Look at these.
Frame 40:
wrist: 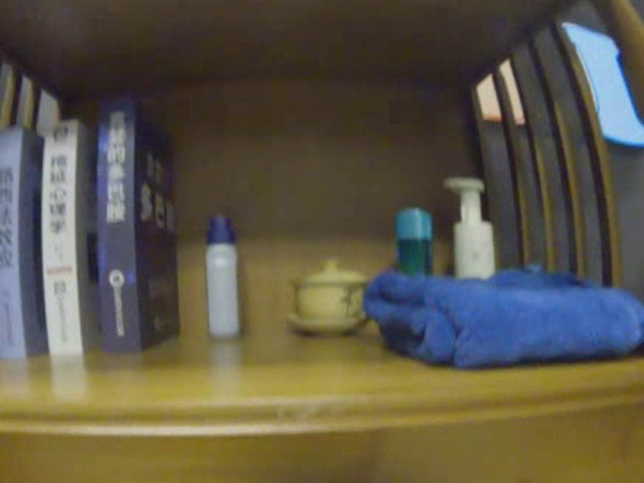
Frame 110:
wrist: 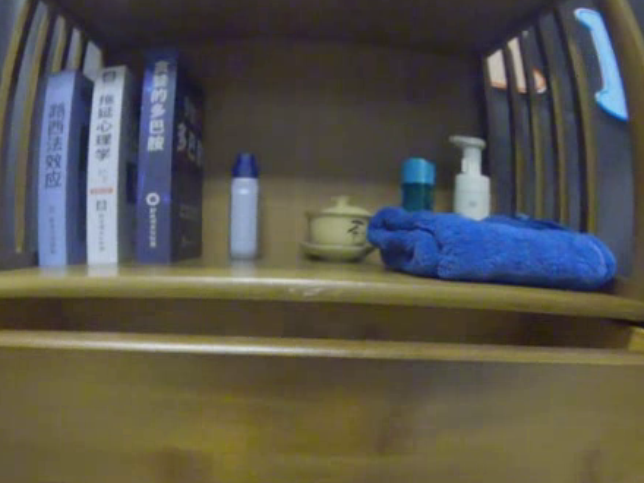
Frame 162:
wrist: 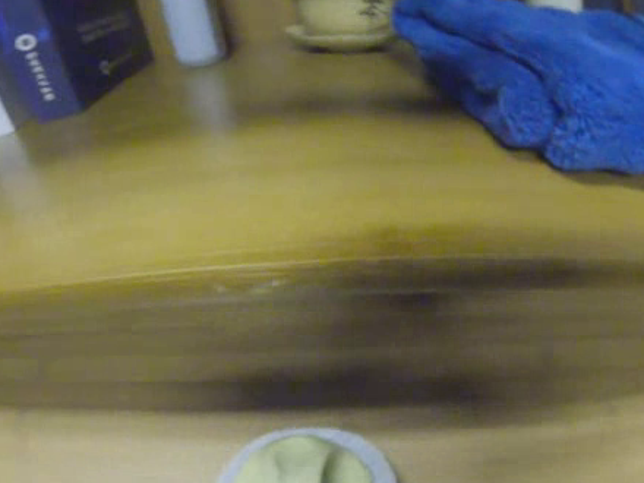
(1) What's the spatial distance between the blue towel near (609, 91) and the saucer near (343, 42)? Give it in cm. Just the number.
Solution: 21.2
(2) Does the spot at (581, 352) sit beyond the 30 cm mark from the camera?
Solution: No.
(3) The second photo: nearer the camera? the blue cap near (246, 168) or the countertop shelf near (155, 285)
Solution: countertop shelf
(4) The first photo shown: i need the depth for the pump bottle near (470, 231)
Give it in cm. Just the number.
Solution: 50.9
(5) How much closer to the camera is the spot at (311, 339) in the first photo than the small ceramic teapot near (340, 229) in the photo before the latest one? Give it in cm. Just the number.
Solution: 10.2
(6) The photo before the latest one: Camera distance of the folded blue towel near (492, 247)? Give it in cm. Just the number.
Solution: 33.4
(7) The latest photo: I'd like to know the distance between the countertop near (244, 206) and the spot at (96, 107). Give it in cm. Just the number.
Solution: 20.1
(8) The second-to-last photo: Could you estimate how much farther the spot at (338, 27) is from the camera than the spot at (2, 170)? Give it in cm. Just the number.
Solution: 23.7
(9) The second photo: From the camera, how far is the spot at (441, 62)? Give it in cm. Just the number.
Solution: 66.8
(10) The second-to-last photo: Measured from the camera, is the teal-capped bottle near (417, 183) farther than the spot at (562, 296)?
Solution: Yes.
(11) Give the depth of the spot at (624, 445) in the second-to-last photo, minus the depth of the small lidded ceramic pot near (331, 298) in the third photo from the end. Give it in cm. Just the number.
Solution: -30.9
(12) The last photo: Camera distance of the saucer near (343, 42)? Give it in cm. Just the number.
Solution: 30.7
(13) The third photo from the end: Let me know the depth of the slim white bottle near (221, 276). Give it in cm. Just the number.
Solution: 45.7
